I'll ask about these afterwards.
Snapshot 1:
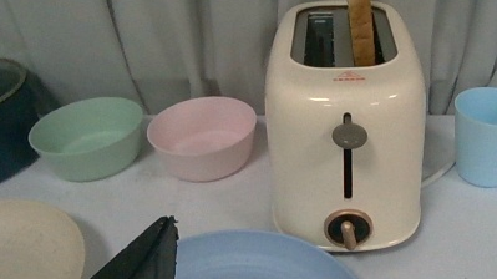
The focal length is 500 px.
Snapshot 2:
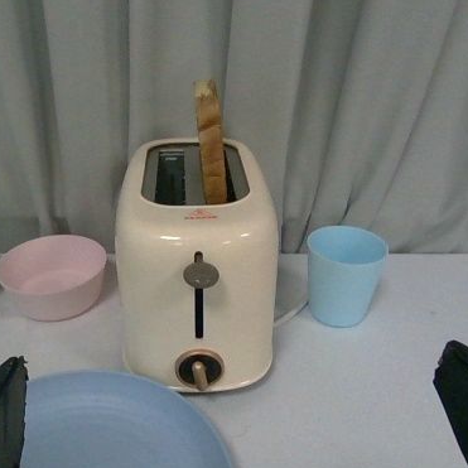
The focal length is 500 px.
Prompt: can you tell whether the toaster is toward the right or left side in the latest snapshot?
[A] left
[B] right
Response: [A] left

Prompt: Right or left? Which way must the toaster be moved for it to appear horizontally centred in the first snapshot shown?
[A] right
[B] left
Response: [B] left

